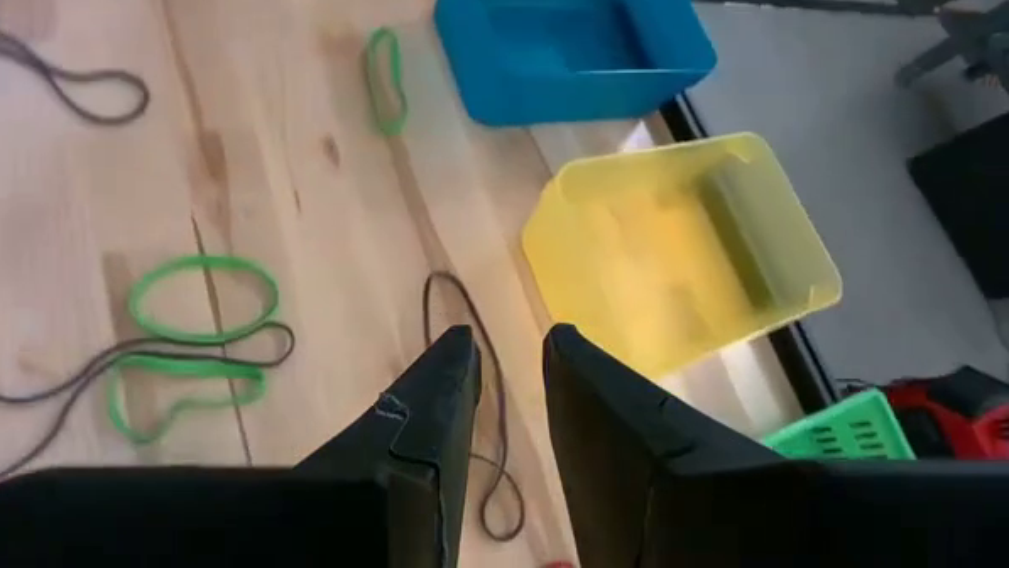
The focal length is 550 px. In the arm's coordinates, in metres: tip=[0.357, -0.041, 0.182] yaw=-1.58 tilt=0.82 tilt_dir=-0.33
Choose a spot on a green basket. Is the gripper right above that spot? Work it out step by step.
Green basket: pixel (852, 431)
Going straight down, the gripper lands at: (364, 438)
Error right in the picture ≈ 0.291 m
Error up in the picture ≈ 0.010 m
Picture right, in the arm's axes = (cos(yaw), sin(yaw)) = (cos(-1.58), sin(-1.58)) = (-0.009, -1.000)
Picture up, in the arm's axes = (-sin(yaw), cos(yaw)) = (1.000, -0.009)
Move = error right × picture right + error up × picture up = 0.291 × (-0.009, -1.000) + 0.010 × (1.000, -0.009) = (0.007, -0.291) m
Goal = tip + move = (0.357, -0.041) + (0.007, -0.291) = (0.364, -0.332) m
Distance to move = √(0.007² + (-0.291)²) = 0.291 m
Lined up (within 0.02 m)? 0.291 ≥ 0.02, so no
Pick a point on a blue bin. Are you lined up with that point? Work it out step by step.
Blue bin: pixel (575, 41)
Going straight down, the gripper lands at: (364, 438)
Error right in the picture ≈ 0.146 m
Error up in the picture ≈ 0.312 m
Picture right, in the arm's axes = (cos(yaw), sin(yaw)) = (cos(-1.58), sin(-1.58)) = (-0.009, -1.000)
Picture up, in the arm's axes = (-sin(yaw), cos(yaw)) = (1.000, -0.009)
Move = error right × picture right + error up × picture up = 0.146 × (-0.009, -1.000) + 0.312 × (1.000, -0.009) = (0.311, -0.149) m
Goal = tip + move = (0.357, -0.041) + (0.311, -0.149) = (0.668, -0.190) m
Distance to move = √(0.311² + (-0.149)²) = 0.345 m
Lined up (within 0.02 m)? 0.345 ≥ 0.02, so no
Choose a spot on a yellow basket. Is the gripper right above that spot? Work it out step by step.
Yellow basket: pixel (680, 261)
Going straight down, the gripper lands at: (364, 438)
Error right in the picture ≈ 0.218 m
Error up in the picture ≈ 0.130 m
Picture right, in the arm's axes = (cos(yaw), sin(yaw)) = (cos(-1.58), sin(-1.58)) = (-0.009, -1.000)
Picture up, in the arm's axes = (-sin(yaw), cos(yaw)) = (1.000, -0.009)
Move = error right × picture right + error up × picture up = 0.218 × (-0.009, -1.000) + 0.130 × (1.000, -0.009) = (0.128, -0.219) m
Goal = tip + move = (0.357, -0.041) + (0.128, -0.219) = (0.485, -0.260) m
Distance to move = √(0.128² + (-0.219)²) = 0.254 m
Lined up (within 0.02 m)? 0.254 ≥ 0.02, so no
